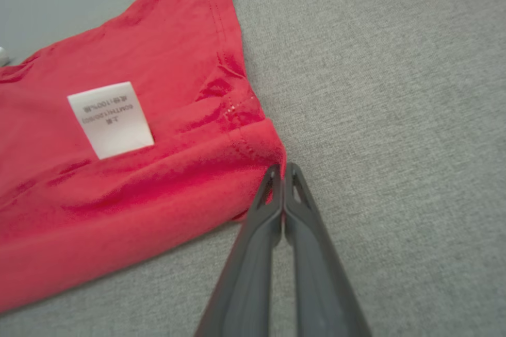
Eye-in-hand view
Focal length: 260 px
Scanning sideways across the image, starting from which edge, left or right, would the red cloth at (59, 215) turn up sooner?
left
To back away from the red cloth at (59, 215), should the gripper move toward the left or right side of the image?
right
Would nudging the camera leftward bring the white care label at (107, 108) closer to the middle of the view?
yes
